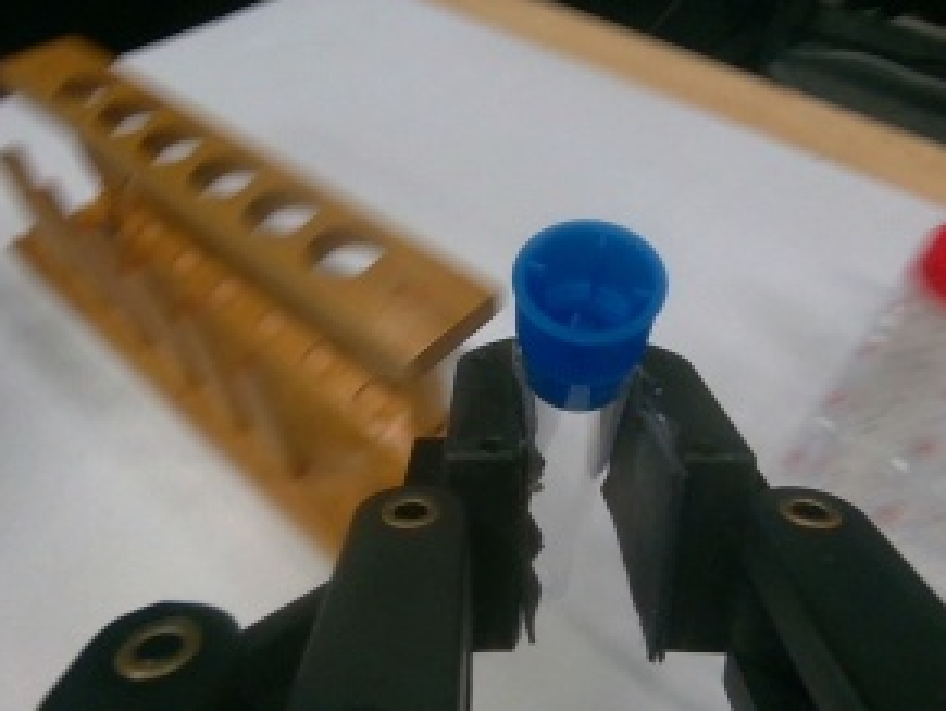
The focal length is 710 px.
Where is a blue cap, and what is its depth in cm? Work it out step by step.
Pixel: (588, 269)
Opposite edges: (542, 396), (612, 228)
Size in pixels = √((612 - 542)² + (396 - 228)²) = 182 px
True size ≈ 2.0 cm
Depth = focal length × true size / size in pixels = 710 × 2.0 / 182 = 7.8 cm
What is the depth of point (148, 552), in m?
0.237
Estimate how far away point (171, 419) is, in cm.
27.3
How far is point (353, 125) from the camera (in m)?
0.415
